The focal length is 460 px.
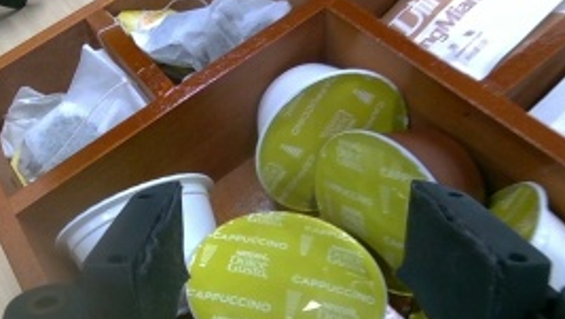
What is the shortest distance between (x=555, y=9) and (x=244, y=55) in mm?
101

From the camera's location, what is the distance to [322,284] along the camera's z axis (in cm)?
12.1

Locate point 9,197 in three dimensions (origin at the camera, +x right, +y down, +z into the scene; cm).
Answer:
(-8.0, 1.1, 13.0)

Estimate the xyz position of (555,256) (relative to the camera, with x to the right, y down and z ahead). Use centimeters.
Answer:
(6.3, 2.3, 10.8)

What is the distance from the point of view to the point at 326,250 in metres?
0.130

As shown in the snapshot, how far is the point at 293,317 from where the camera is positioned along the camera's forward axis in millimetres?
113

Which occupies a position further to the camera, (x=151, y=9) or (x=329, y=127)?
(x=151, y=9)

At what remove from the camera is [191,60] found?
15.9 centimetres

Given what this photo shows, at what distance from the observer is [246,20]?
170 mm

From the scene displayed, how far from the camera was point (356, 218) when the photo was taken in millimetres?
139

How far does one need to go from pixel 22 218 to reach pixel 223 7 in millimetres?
100

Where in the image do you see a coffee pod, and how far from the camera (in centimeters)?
[288,290], 11.8 centimeters

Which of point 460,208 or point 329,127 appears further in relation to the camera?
point 329,127

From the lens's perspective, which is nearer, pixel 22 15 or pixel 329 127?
pixel 329 127

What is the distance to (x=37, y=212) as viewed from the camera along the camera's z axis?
0.429 ft

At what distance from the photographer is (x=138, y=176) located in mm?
150

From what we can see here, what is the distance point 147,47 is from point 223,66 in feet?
0.099
